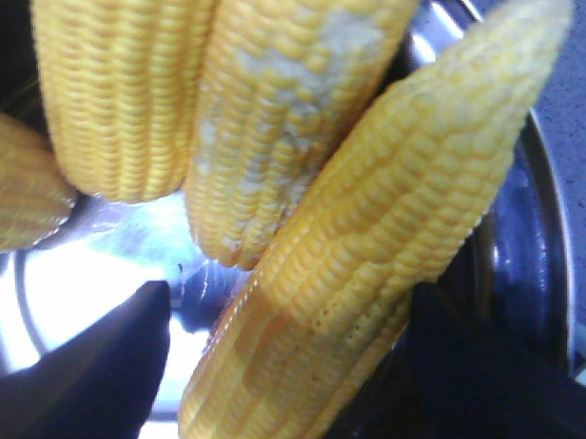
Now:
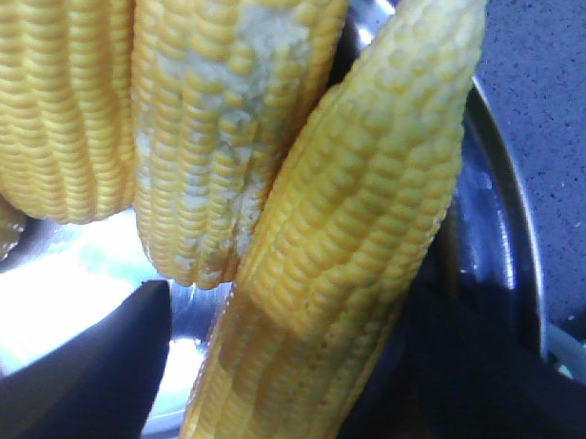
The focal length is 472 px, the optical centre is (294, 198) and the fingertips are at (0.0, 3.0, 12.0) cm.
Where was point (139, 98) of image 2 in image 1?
[210, 89]
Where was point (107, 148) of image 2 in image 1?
[167, 133]
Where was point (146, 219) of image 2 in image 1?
[199, 202]
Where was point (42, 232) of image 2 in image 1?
[90, 210]
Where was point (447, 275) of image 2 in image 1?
[481, 268]
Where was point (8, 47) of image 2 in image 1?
[104, 32]
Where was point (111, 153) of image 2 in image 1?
[169, 138]
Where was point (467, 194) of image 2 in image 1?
[504, 190]
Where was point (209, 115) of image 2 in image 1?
[279, 108]
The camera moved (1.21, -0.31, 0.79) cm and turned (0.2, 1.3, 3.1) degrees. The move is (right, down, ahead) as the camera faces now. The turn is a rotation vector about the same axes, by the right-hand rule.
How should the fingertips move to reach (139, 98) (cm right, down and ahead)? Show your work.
In image 1: (210, 89)
Lens distortion: small
Corrected for the turn = (210, 89) rotated by (-0.2, -1.3, -3.1) degrees = (193, 95)
Disparity in x = 193 − 139 = 54 px
Pixels from centre = 193 − 294 = -101 px
Depth = (focal length × move right − pixels from centre × move ahead) ÷ disparity = (472 × 1.21 − (-101) × 0.79) ÷ 54 = (571.12 − (-79.79)) ÷ 54 = 650.91 ÷ 54 = 12.1 cm
Right of the camera = (x − centre x) × depth ÷ focal length = (139 − 294) × 12.1 ÷ 472 = -4.0 cm
Down from the camera = (y − centre y) × depth ÷ focal length = (98 − 198) × 12.1 ÷ 472 = -2.6 cm
Offset = (right, down, depth) − fingertips = (-4.0, -2.6, 12.1) − (0.0, 3.0, 12.0) = (-4.0, -5.6, 0.1) cm
Is that point where the fingertips would close? no
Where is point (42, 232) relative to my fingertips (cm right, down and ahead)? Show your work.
In image 1: (90, 210)
Lens distortion: small
Corrected for the turn = (90, 210) rotated by (-0.2, -1.3, -3.1) degrees = (78, 223)
Disparity in x = 78 − 42 = 36 px
Pixels from centre = 78 − 294 = -216 px
Depth = (focal length × move right − pixels from centre × move ahead) ÷ disparity = (472 × 1.21 − (-216) × 0.79) ÷ 36 = (571.12 − (-170.64)) ÷ 36 = 741.76 ÷ 36 = 20.6 cm
Right of the camera = (x − centre x) × depth ÷ focal length = (42 − 294) × 20.6 ÷ 472 = -11.0 cm
Down from the camera = (y − centre y) × depth ÷ focal length = (232 − 198) × 20.6 ÷ 472 = 1.5 cm
Offset = (right, down, depth) − fingertips = (-11.0, 1.5, 20.6) − (0.0, 3.0, 12.0) = (-11.0, -1.5, 8.6) cm
Is that point where the fingertips would close? no
